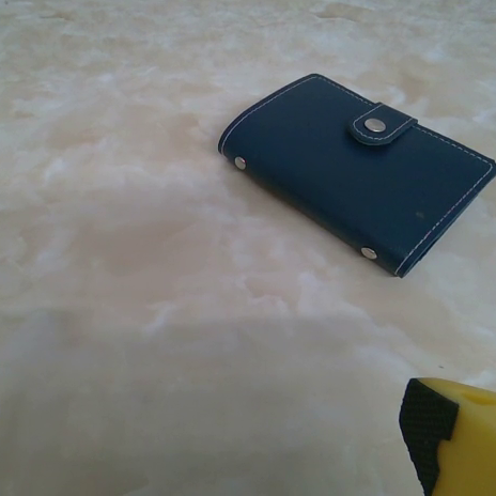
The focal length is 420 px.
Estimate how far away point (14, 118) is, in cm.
25.1
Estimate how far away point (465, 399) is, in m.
0.077
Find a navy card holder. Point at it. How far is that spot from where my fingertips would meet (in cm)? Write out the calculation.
Where the fingertips would meet: at (196, 396), depth: about 9.4 cm
Navy card holder: at (384, 181), depth: about 18.6 cm
Ahead = object depth - fingertip depth = 18.6 - 9.4 = 9.2 cm
Right of the fingertips: about 8.4 cm
Down from the fingertips: about -6.2 cm
Straight-line distance = sqrt(ahead^2 + right^2 + down^2) = sqrt(9.2^2 + 8.4^2 + (-6.2)^2) = 13.9 cm
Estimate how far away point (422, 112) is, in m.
0.242
